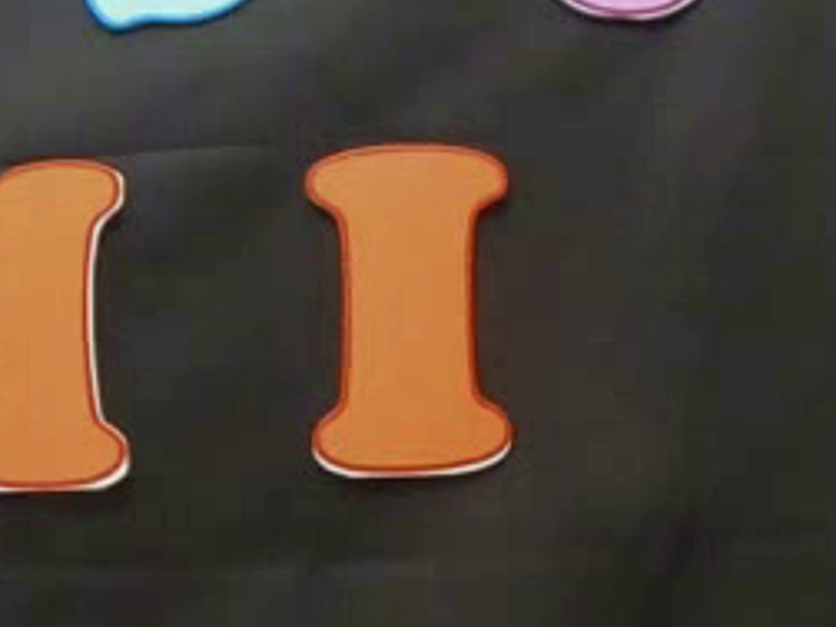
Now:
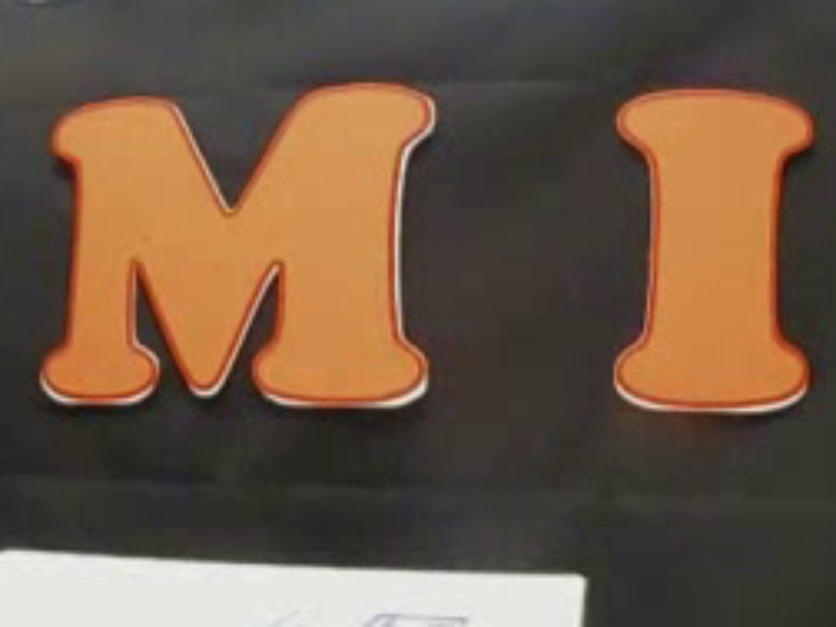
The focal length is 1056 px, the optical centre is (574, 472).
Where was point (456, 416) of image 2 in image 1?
[162, 493]
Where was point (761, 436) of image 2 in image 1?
[468, 496]
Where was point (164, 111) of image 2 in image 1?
out of view
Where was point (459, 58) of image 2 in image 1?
[153, 126]
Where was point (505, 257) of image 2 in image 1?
[203, 329]
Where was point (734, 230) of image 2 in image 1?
[427, 289]
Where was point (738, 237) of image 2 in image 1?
[431, 295]
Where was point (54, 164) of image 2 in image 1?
out of view
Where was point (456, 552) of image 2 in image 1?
out of view
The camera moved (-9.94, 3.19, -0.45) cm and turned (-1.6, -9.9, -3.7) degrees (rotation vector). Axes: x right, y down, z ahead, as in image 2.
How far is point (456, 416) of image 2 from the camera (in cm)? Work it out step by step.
Match in image 1: (162, 493)
Lens distortion: too large to triangulate
Depth ≈ 88.6 cm
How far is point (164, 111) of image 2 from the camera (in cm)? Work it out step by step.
Match in image 1: out of view, so can't triangulate
Depth ≈ 88.3 cm
